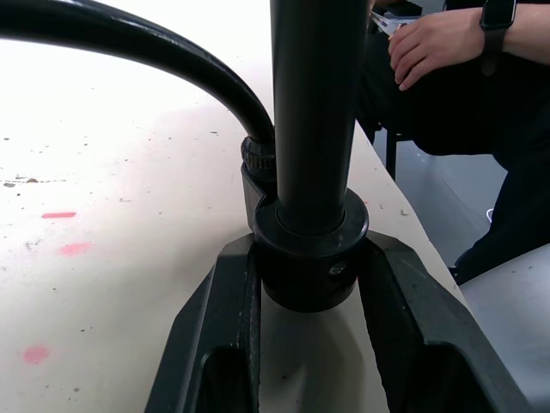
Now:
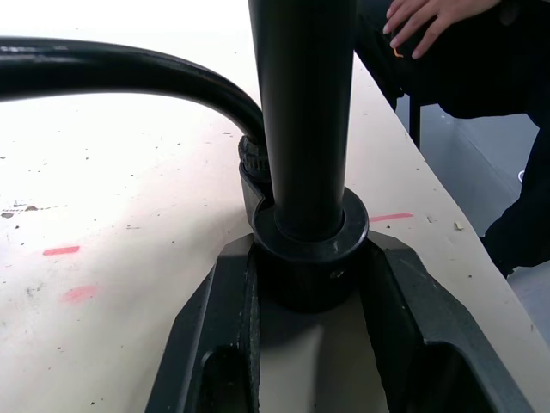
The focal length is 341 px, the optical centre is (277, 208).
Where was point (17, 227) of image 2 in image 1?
[18, 195]
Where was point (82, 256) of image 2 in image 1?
[77, 220]
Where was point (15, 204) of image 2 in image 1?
[16, 176]
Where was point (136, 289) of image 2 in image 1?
[125, 247]
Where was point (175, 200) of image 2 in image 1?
[164, 181]
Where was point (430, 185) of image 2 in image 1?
[385, 183]
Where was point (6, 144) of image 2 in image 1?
[11, 128]
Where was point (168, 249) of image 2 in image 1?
[155, 219]
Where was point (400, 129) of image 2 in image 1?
[364, 139]
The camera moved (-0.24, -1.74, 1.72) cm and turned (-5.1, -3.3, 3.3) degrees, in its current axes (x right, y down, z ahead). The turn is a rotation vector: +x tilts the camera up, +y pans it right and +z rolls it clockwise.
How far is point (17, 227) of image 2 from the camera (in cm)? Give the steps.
Match in image 1: (18, 195)
Lens distortion: small
With the camera's turn undone = (18, 195) rotated by (5.1, 3.3, -3.3) degrees = (45, 179)
Shift in y = 179 - 227 = -48 px
Pixels from centre = 179 - 208 = -29 px
Depth = (focal length · move down - pixels from centre · move ahead) / shift = (341 · (-1.74) - (-29) · 1.72) / (-48) = (-593.34 - (-49.88)) / (-48) = -543.46 / (-48) = 11.3 cm
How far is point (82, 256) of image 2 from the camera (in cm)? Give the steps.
Match in image 1: (77, 220)
Lens distortion: small
With the camera's turn undone = (77, 220) rotated by (5.1, 3.3, -3.3) degrees = (103, 200)
Shift in y = 200 - 256 = -56 px
Pixels from centre = 200 - 208 = -8 px
Depth = (focal length · move down - pixels from centre · move ahead) / shift = (341 · (-1.74) - (-8) · 1.72) / (-56) = (-593.34 - (-13.76)) / (-56) = -579.58 / (-56) = 10.3 cm
